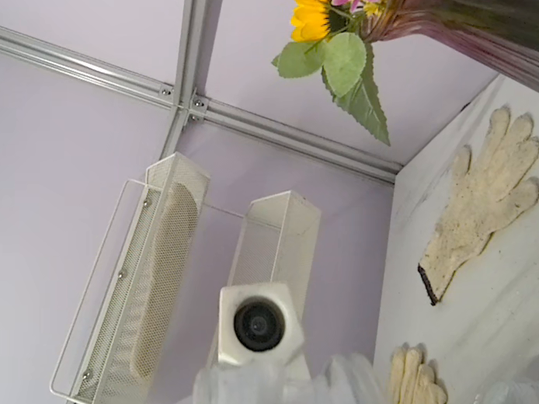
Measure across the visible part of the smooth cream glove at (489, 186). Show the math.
Real size ≈ 21.1 cm
Edge pixels: (418, 271), (532, 136)
Size in pixels = sqrt((532 - 418)^2 + (271 - 136)^2) = 177 px
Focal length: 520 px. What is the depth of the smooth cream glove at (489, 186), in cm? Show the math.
Depth = focal length * real size / size in pixels = 520 * 21.1 / 177 = 62.0 cm
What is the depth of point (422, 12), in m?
0.37
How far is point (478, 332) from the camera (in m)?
0.52
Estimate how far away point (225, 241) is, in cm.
84.6
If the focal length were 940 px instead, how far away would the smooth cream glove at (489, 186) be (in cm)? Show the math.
Depth = focal length * real size / size in pixels = 940 * 21.1 / 177 = 112.1 cm
